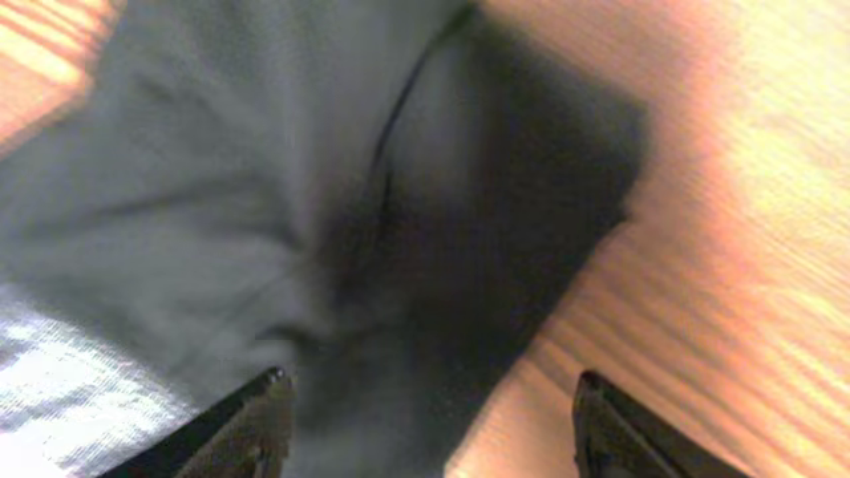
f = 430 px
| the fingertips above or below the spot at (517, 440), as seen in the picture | above |
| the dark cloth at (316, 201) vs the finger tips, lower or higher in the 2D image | higher |
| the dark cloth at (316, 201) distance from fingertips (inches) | 4.0 |
